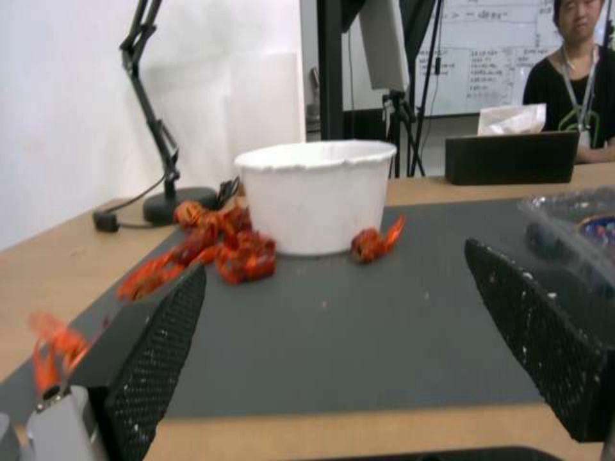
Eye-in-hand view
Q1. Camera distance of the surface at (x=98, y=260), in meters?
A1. 0.445 meters

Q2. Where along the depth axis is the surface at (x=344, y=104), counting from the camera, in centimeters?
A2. 255.3 centimeters

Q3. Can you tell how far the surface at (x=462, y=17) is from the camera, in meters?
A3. 2.281 meters

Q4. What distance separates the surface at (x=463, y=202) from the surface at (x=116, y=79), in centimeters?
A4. 76.5 centimeters

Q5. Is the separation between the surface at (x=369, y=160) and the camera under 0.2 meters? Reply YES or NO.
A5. NO

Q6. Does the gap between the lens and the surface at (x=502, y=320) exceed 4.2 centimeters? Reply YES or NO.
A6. YES

